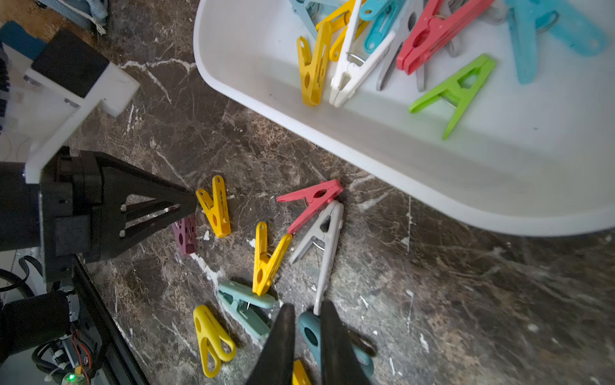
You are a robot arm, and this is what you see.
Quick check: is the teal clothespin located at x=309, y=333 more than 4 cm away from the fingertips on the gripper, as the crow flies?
yes
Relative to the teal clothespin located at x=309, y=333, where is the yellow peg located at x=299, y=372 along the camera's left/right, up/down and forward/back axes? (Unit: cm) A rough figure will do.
1 to the left / 3 down / 1 forward
